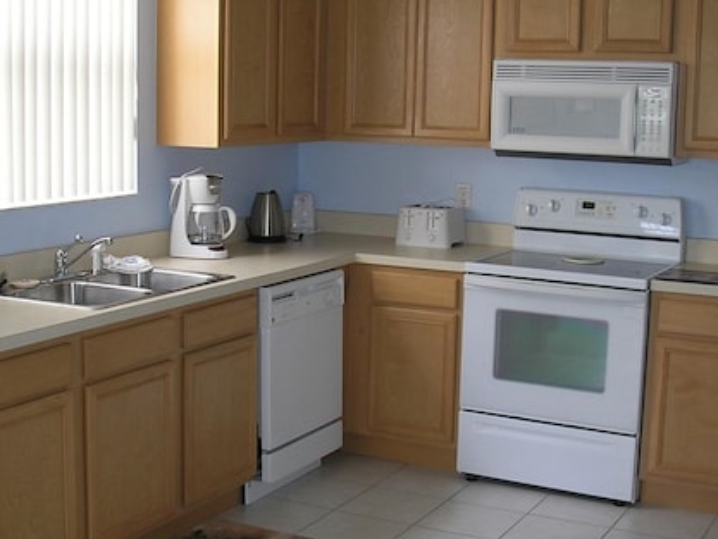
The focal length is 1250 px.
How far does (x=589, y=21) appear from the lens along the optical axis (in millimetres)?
5005

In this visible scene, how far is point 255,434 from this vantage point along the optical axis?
186 inches

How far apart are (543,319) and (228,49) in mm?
1625

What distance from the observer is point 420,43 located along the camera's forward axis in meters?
5.37

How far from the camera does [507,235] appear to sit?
220 inches

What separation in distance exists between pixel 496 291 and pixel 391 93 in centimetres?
106

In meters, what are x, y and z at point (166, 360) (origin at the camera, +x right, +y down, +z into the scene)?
(-0.65, 0.31, 4.17)

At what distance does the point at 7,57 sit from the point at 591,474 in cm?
269

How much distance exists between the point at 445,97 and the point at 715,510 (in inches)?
79.1

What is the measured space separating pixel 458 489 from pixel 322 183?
1.73 m

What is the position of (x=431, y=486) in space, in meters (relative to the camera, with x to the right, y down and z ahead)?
(0.29, 0.88, 5.08)

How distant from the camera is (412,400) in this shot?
208 inches

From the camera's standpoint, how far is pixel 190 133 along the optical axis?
4.90 m

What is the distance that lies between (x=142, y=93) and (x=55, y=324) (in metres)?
1.54

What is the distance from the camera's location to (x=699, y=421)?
15.6 feet

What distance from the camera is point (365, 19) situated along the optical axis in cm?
548

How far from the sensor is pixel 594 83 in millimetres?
4970

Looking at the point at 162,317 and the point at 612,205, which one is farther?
the point at 612,205

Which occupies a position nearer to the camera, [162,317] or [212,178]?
[162,317]

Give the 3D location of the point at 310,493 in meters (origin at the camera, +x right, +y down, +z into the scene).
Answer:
(-0.19, 0.89, 4.95)
